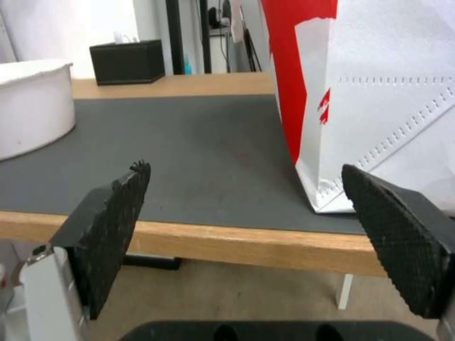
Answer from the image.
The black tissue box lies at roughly 74.9 cm from the camera.
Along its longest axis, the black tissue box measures 23.1 cm.
